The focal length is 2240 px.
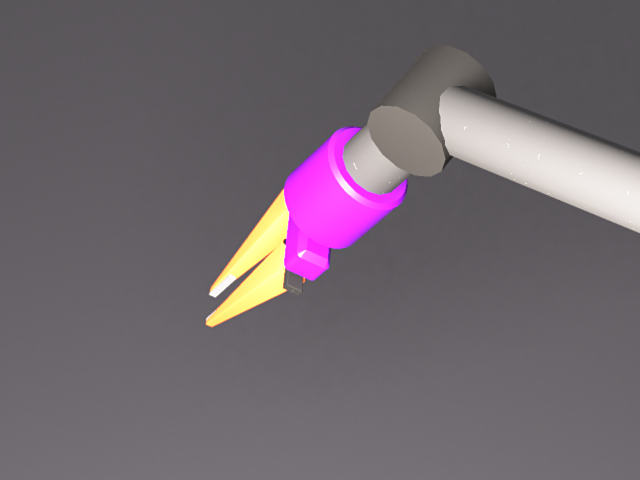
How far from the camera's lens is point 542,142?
1335 mm

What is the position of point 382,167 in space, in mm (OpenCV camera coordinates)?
(40, -47, 1442)

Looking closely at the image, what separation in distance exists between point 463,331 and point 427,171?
518mm

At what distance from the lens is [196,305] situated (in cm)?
195.0

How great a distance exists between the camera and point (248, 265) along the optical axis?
1593 millimetres

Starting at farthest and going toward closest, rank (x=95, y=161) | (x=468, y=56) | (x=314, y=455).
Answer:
(x=95, y=161) → (x=314, y=455) → (x=468, y=56)

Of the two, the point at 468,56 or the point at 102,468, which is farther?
the point at 102,468

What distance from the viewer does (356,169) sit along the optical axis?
1453mm

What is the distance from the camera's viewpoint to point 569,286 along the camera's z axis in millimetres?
1945

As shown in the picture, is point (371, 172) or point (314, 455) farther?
point (314, 455)

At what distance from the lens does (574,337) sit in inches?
75.14

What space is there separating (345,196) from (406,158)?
56 mm

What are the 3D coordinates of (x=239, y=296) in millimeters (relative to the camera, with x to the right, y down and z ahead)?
(-56, 39, 1561)

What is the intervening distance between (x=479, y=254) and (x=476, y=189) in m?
0.077

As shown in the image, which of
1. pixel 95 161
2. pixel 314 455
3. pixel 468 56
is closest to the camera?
pixel 468 56

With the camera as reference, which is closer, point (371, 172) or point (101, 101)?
point (371, 172)

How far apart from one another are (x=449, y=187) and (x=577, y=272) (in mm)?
150

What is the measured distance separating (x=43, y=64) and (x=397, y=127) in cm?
81.7

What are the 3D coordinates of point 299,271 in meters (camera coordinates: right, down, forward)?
(-0.014, 0.021, 1.500)

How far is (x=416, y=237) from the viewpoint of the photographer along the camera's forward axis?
6.525ft

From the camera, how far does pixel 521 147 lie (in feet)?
4.408

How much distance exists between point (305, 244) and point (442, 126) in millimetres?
152

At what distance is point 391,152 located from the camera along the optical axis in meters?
1.426
